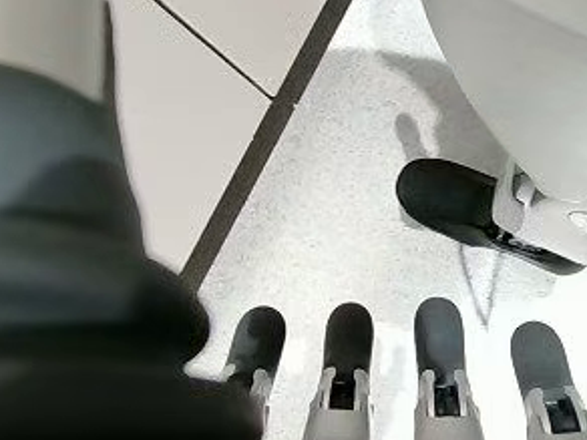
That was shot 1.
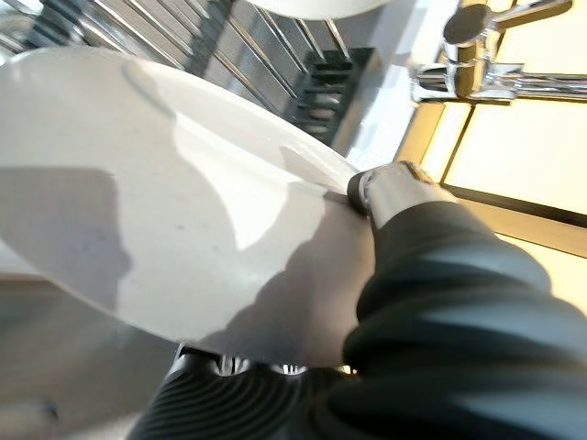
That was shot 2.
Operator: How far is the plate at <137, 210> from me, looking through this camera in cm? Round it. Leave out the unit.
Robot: 7
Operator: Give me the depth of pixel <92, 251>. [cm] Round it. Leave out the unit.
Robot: 7
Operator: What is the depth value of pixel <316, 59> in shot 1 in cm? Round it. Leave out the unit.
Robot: 59
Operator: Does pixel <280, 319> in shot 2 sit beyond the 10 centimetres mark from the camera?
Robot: no
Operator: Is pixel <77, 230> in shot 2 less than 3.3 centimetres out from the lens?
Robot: no
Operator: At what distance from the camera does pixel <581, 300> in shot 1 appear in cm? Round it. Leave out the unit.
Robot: 53
